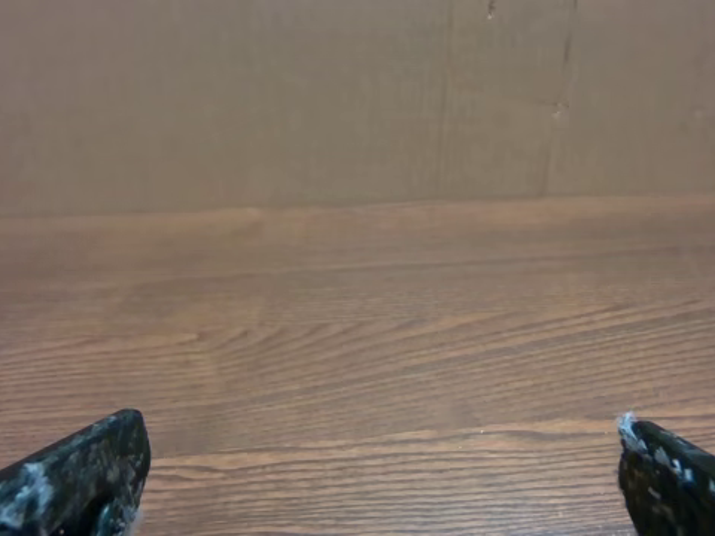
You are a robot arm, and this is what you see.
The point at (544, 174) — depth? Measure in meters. 0.627 meters
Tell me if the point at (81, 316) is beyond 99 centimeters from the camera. No
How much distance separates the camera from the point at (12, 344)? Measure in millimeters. 395 millimeters
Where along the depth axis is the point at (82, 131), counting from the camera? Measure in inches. 22.3 inches
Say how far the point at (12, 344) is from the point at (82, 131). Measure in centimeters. 27.8 centimeters
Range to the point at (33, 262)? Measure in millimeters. 509 millimeters
